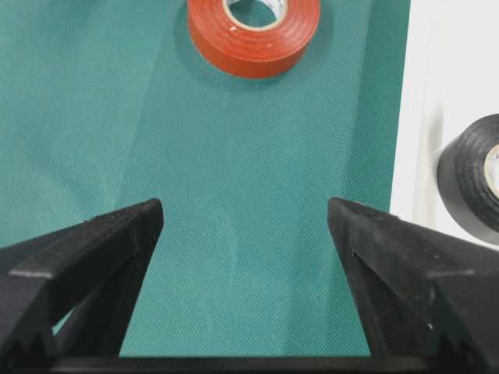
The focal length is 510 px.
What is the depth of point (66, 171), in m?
0.262
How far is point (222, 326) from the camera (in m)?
0.250
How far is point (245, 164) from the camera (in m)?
0.275
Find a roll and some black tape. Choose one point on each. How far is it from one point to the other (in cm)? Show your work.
Roll: at (245, 51), depth ≈ 27.3 cm
Black tape: at (468, 198), depth ≈ 26.4 cm
Offset across the image ≈ 14.1 cm
Depth offset = 27.3 − 26.4 = 0.9 cm
Distance = √(offset across the image² + depth offset²) = √(14.1² + 0.9²) = 14.1 cm
